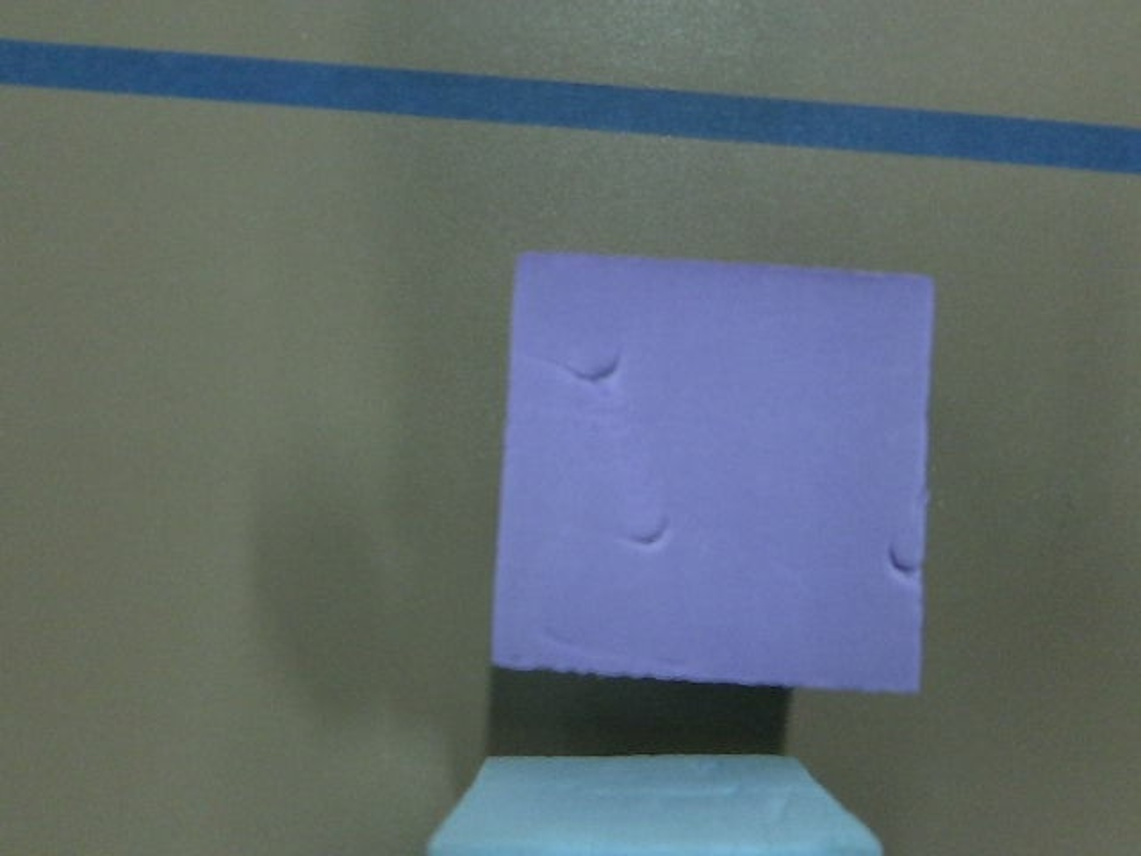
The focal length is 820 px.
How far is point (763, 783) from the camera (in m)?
0.144
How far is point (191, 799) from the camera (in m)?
0.178
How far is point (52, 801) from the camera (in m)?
0.179
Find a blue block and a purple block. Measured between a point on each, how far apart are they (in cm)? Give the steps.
Blue block: pixel (644, 803), depth ≈ 13.4 cm
Purple block: pixel (715, 462), depth ≈ 11.8 cm
Difference in the image plane ≈ 5.7 cm
Depth difference = 13.4 - 11.8 = 1.6 cm
Straight-line distance = sqrt(difference in the image plane^2 + depth difference^2) = sqrt(5.7^2 + 1.6^2) = 5.9 cm
